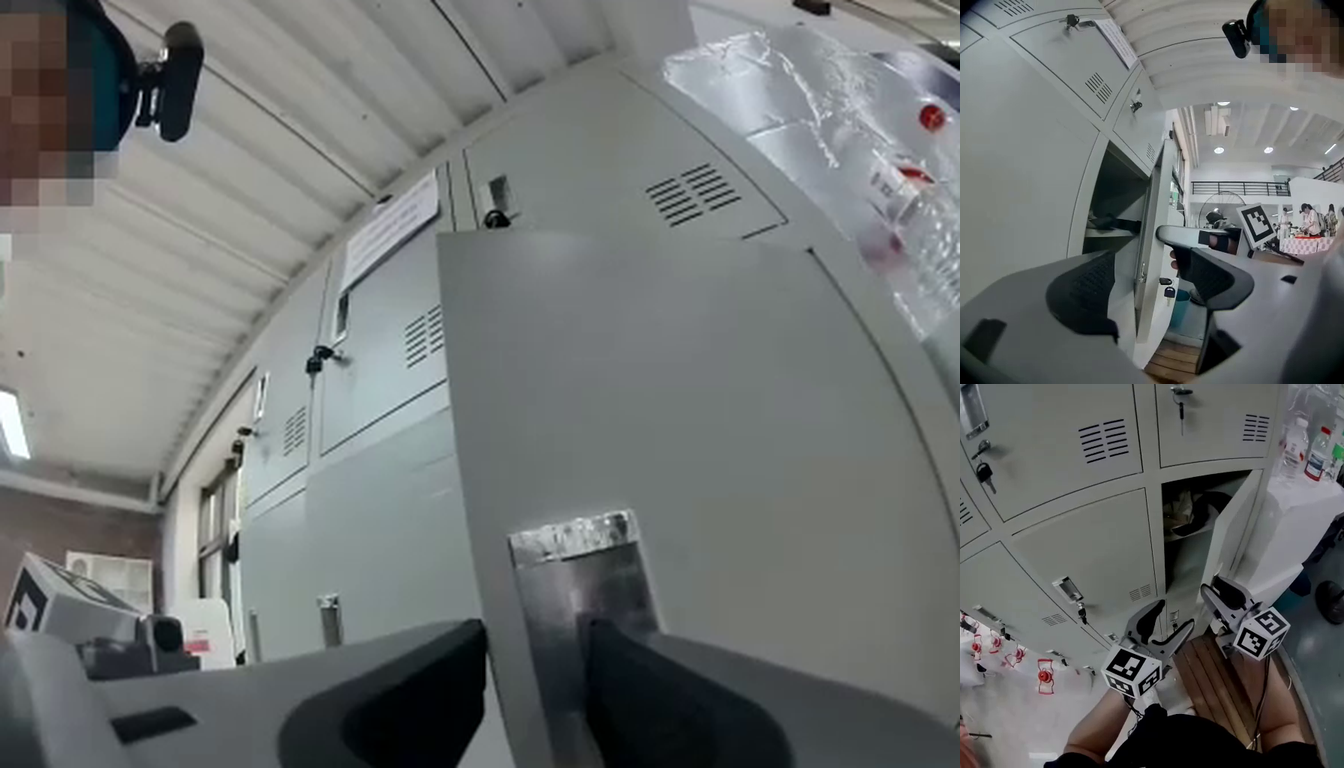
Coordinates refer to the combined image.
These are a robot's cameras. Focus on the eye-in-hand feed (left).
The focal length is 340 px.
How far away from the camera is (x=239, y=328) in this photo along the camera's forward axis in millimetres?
2150

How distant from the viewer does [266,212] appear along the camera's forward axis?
1.58 m

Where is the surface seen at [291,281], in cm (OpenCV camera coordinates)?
(-108.3, -61.2, 194.2)

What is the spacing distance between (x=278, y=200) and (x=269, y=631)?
5.934ft

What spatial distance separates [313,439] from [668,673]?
0.51 meters

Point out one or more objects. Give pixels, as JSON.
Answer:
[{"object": "metal handle plate", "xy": [574, 577]}]

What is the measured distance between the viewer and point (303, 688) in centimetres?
4.5

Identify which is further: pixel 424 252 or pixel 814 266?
pixel 424 252

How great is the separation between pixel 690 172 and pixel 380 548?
46.7cm

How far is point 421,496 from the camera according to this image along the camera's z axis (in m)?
0.31

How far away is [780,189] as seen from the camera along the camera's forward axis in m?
0.21

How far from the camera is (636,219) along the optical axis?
0.929 ft

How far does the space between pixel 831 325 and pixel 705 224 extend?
0.14 m

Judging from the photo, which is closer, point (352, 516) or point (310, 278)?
point (352, 516)

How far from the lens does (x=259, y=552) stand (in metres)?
0.49

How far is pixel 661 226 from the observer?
10.44 inches

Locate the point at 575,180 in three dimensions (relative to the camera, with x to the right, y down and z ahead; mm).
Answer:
(96, -225, 349)
